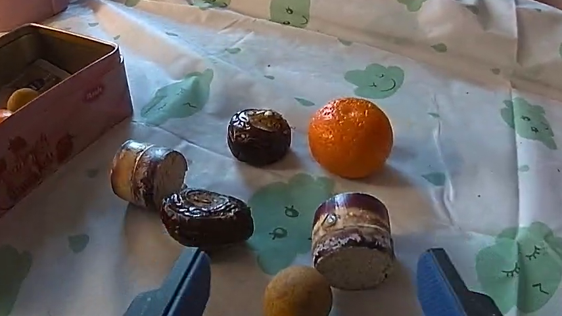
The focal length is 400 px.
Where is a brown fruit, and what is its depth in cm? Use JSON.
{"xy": [297, 299], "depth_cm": 13.8}
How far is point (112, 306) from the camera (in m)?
0.15
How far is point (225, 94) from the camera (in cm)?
27.6
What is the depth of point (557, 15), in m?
0.33
